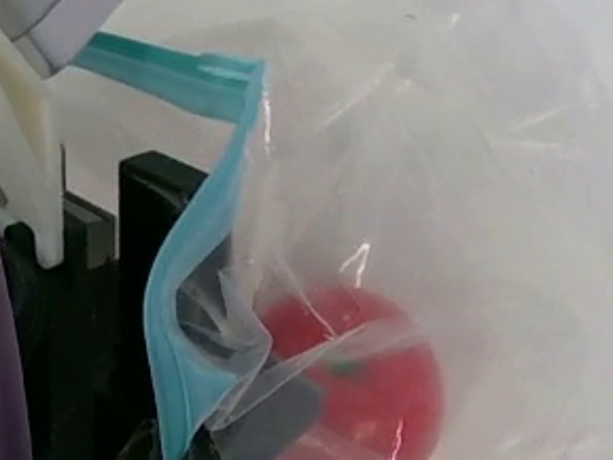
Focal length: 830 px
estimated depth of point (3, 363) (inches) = 4.0
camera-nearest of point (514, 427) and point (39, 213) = point (39, 213)
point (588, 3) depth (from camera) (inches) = 14.7
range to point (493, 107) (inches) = 14.2
